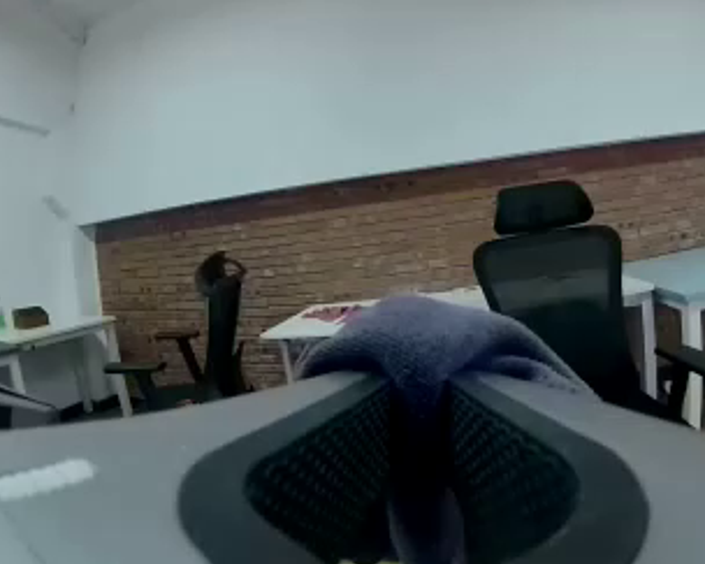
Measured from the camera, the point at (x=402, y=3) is 1548mm away.
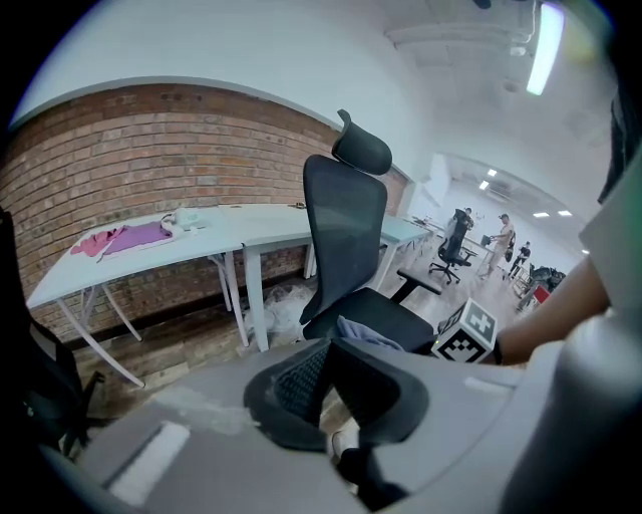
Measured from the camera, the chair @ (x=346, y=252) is 537mm away.
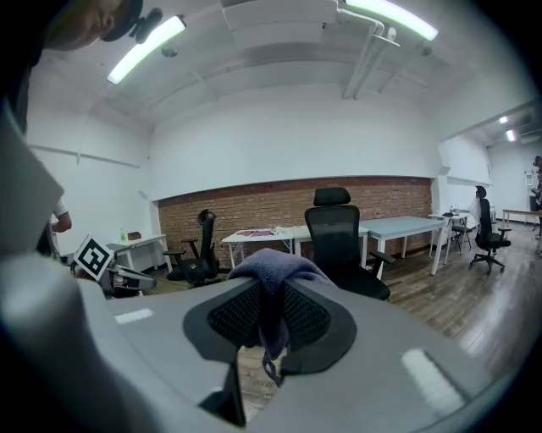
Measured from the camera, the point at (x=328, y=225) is 1072mm away.
